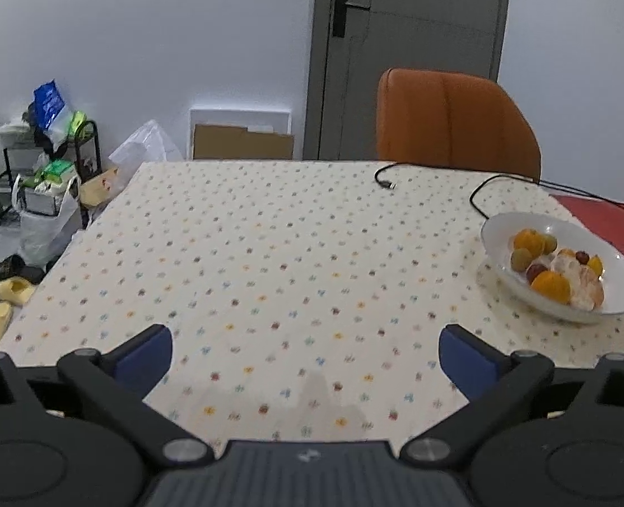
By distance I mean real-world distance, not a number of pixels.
Operator: Distance between point (344, 202) and point (285, 78) please
Robot: The vector from point (344, 202) to point (285, 78) has a length of 136.6 centimetres.
Operator: Estimate the distance that separates the bowl near (616, 273) and point (483, 367).
Robot: The segment joining the bowl near (616, 273) and point (483, 367) has a length of 43.6 centimetres.
Operator: which of the bowl near (616, 273) and point (344, 202) does the camera see from farther away
Robot: Between the bowl near (616, 273) and point (344, 202), the greater distance from the camera belongs to point (344, 202).
Operator: Along the viewing direction, how far away is point (597, 100)?
Robot: Point (597, 100) lies at roughly 107.5 centimetres from the camera.
Operator: Give me the range from the camera to point (50, 89).
Robot: The depth of point (50, 89) is 152.9 centimetres.
Operator: How far away from the viewer does point (285, 78) sit?
Robot: The z-distance from the camera to point (285, 78) is 172.5 centimetres.
Operator: Please identify which of point (567, 133) and point (483, 367) is nearest the camera.
Robot: Of point (567, 133) and point (483, 367), the one in front from the camera's view is point (483, 367).
Operator: Please report the distance between the lens and point (212, 281).
Robot: Along the camera's viewing axis, point (212, 281) is 39.5 centimetres out.
